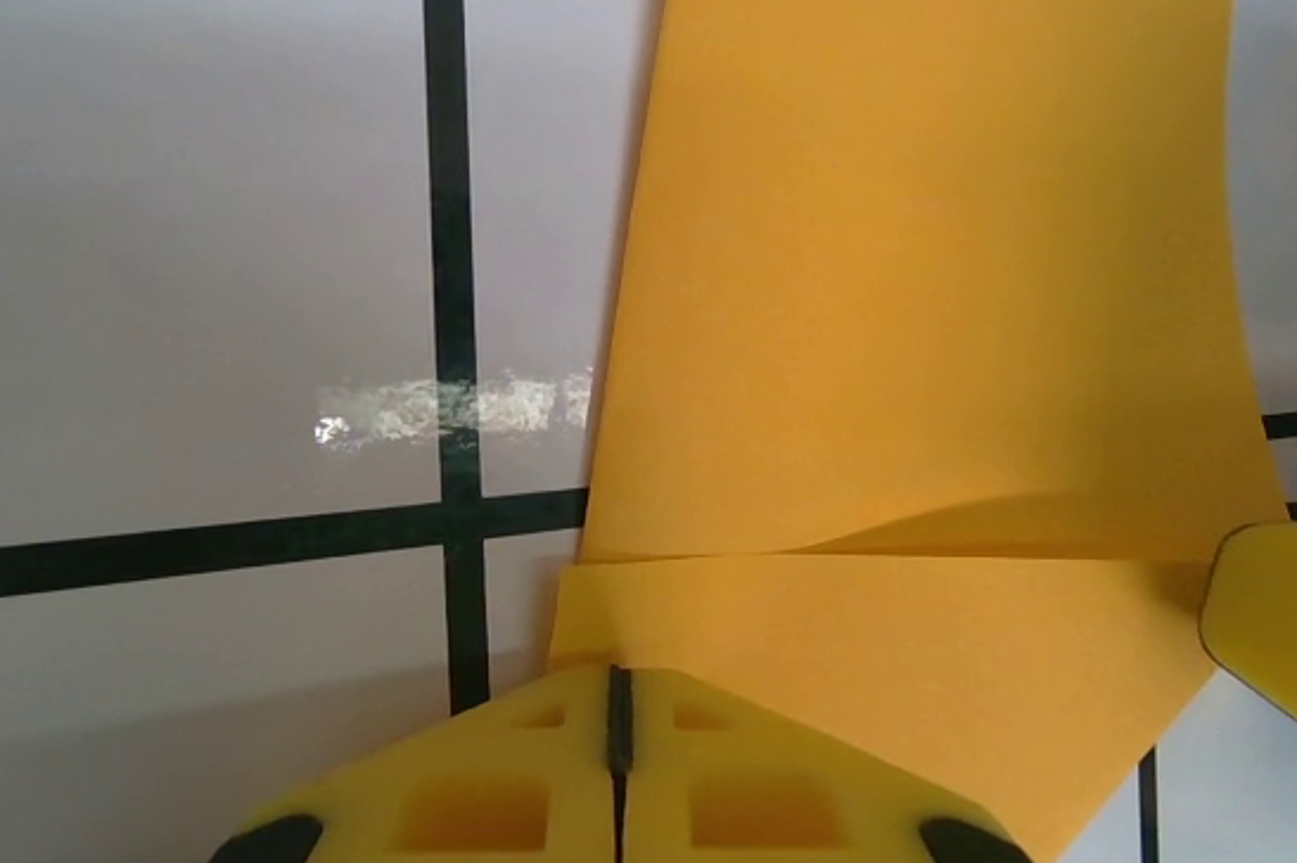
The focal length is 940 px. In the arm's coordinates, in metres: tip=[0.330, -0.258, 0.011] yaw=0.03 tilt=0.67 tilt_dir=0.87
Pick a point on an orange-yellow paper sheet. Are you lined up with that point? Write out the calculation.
Orange-yellow paper sheet: pixel (930, 449)
Spot straight below the gripper: (610, 707)
Gap right in the image ≈ 0.042 m
Gap up in the image ≈ 0.025 m
Image right, in the arm's axes = (cos(yaw), sin(yaw)) = (cos(0.03), sin(0.03)) = (1.000, 0.030)
Image up, in the arm's axes = (-sin(yaw), cos(yaw)) = (-0.030, 1.000)
Move = gap right * image right + gap up * image up = 0.042 * (1.000, 0.030) + 0.025 * (-0.030, 1.000) = (0.041, 0.026) m
Target = tip + move = (0.330, -0.258) + (0.041, 0.026) = (0.371, -0.232) m
Distance to move = sqrt(0.041^2 + 0.026^2) = 0.049 m
Lined up (within 0.02 m)? 0.049 >= 0.02, so no
